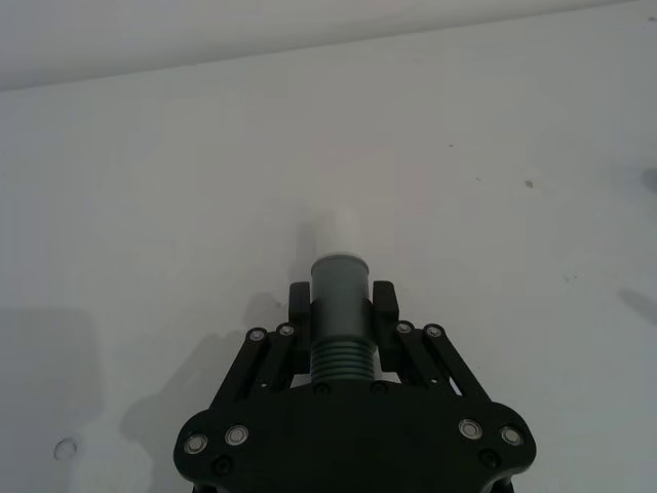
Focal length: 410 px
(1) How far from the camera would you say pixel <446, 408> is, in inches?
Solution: around 3.9 inches
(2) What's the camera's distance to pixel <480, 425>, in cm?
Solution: around 9.5 centimetres
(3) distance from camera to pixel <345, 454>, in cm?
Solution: around 9.1 centimetres
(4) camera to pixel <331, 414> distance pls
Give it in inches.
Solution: around 4.0 inches
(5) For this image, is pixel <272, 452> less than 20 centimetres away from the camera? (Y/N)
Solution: Y
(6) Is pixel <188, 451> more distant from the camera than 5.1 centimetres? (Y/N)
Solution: Y
